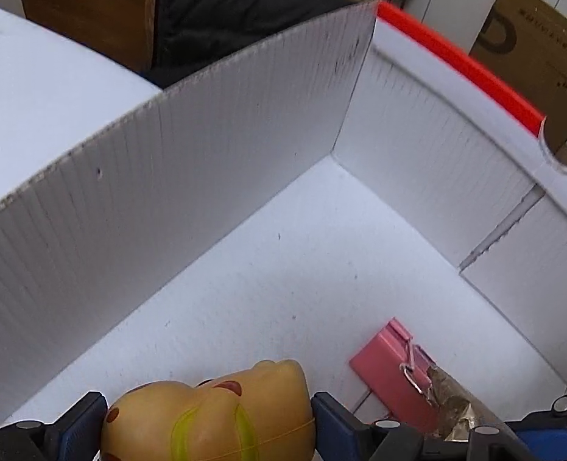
Q: At what distance from the camera does point (276,401) appear in centimetres?
A: 13.1 centimeters, roughly.
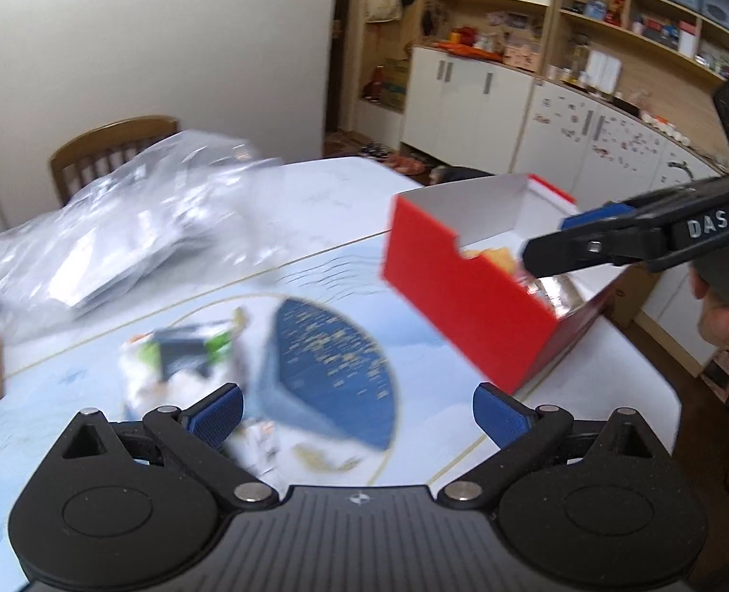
Q: At what distance from the camera does point (491,318) appear in centimetres?
A: 30.2 centimeters, roughly.
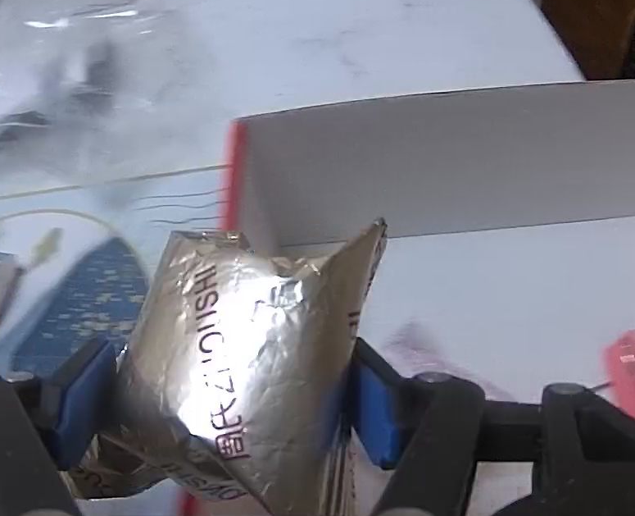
Q: At what distance from the camera does point (175,344) appear in centimetres?
A: 11.7 centimeters, roughly.
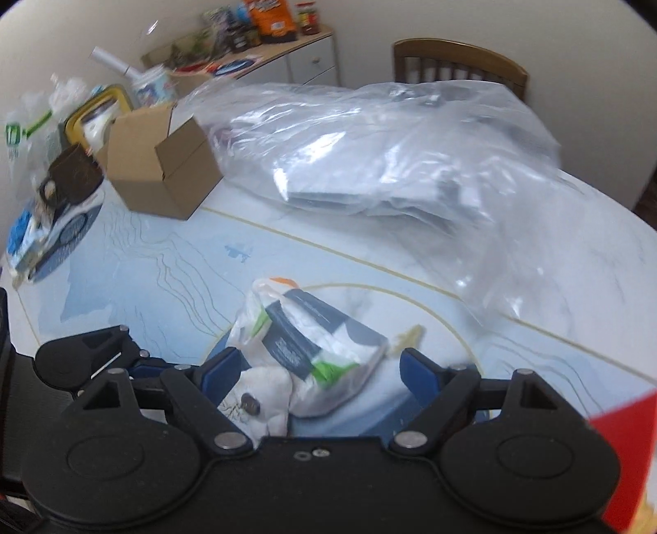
Q: At what distance from the camera does point (410,132) appear in centimetres?
A: 23.3 centimeters, roughly.
